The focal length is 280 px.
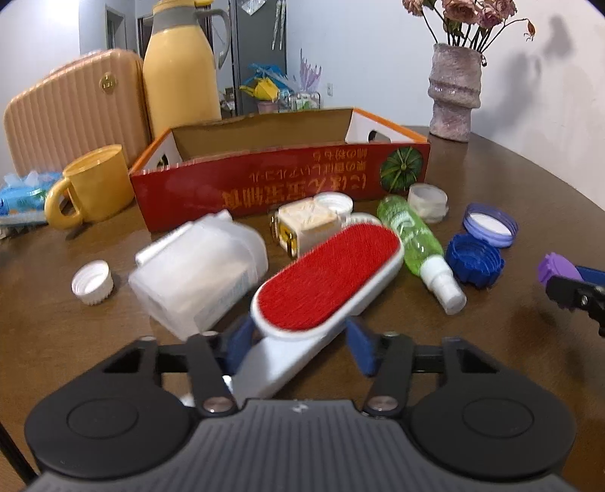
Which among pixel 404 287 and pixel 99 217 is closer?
pixel 404 287

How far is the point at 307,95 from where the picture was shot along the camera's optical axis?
6.103ft

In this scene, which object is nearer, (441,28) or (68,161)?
(68,161)

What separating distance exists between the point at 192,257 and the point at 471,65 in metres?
0.682

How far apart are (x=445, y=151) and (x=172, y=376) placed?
1.937 ft

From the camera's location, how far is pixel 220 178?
0.256 metres

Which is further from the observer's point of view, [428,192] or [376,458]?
[428,192]

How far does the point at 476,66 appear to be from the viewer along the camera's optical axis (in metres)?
0.451

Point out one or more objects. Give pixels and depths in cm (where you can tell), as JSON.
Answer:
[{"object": "lint brush", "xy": [325, 276], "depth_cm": 16.6}, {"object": "clear plastic container", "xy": [197, 268]}, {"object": "red cardboard box", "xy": [287, 181], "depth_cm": 27.8}, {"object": "blue cap", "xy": [475, 259], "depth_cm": 21.5}, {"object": "yellow mug", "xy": [92, 187], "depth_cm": 28.0}, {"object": "white cap", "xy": [92, 281], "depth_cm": 19.9}]

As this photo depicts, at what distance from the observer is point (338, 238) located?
19.5cm

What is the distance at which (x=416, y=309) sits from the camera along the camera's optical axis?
19.1 centimetres

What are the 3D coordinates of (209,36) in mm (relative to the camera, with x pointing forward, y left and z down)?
(3241, 1408, -3314)

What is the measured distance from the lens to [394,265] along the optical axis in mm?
185

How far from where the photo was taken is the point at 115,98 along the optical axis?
34.8cm

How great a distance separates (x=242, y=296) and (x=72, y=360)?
149 mm

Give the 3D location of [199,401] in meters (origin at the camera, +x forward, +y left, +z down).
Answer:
(0.060, 0.025, 0.037)

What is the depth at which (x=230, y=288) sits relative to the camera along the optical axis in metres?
0.178

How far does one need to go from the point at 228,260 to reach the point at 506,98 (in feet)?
2.797
